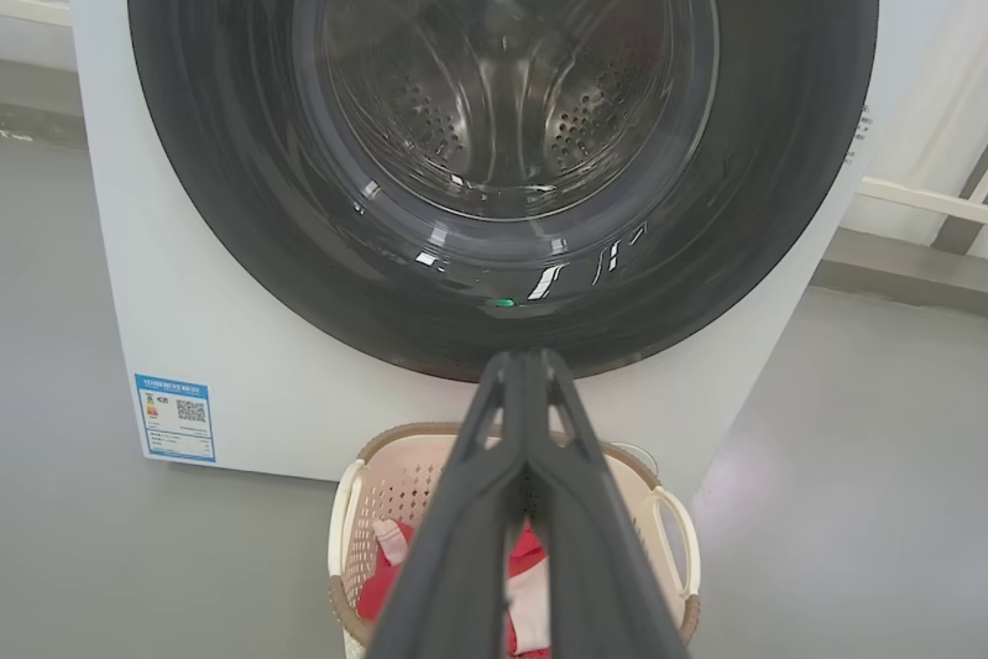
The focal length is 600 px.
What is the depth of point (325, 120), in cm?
44.5
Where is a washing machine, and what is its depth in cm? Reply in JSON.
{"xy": [500, 71], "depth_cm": 45.0}
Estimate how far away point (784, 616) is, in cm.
59.5
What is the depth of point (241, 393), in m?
0.549
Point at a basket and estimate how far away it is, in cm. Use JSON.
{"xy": [390, 479], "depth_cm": 54.6}
